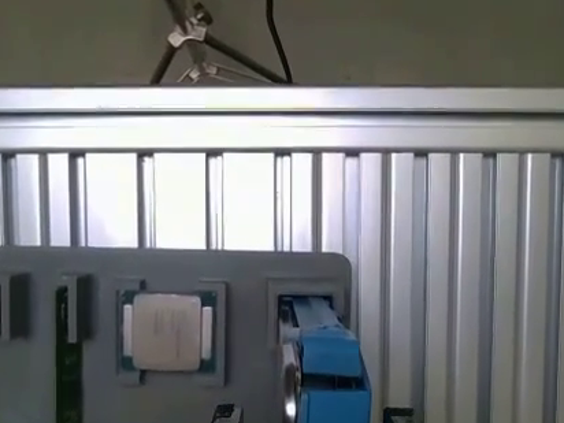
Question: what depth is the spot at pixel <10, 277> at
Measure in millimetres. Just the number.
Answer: 276

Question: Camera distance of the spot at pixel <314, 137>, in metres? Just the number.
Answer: 0.314

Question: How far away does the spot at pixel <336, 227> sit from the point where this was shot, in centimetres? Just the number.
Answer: 31.3

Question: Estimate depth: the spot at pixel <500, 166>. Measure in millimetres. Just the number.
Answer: 319

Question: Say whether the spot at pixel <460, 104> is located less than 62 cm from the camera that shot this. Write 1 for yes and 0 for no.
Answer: 1

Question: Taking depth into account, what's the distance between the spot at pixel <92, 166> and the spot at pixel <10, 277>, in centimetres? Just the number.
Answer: 7.6

